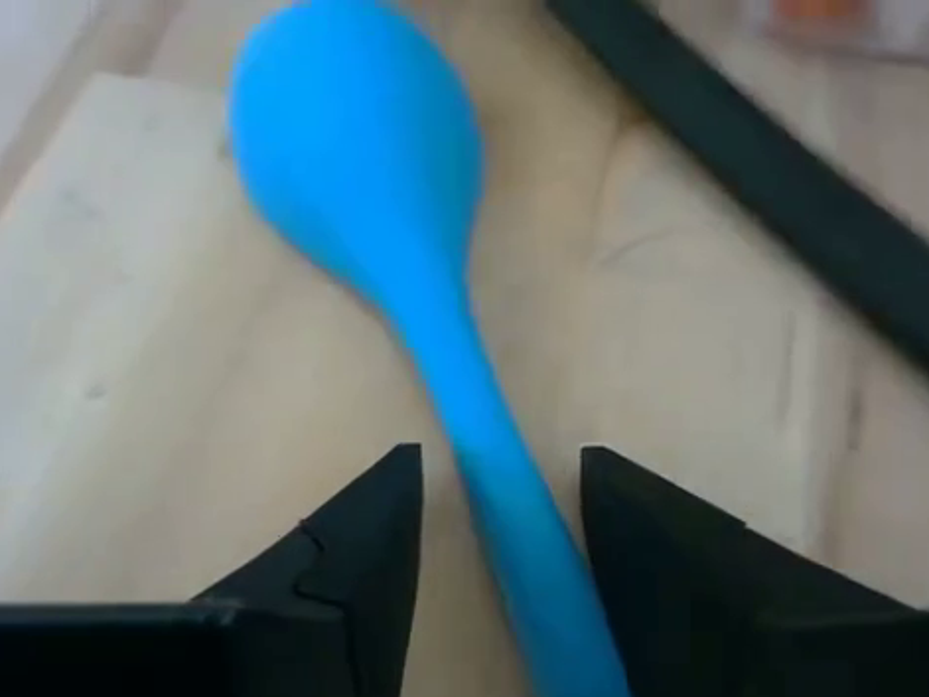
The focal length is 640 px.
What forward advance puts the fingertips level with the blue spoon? 1.7 cm
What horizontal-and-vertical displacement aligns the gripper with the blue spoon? left by 2.5 cm; up by 5.7 cm
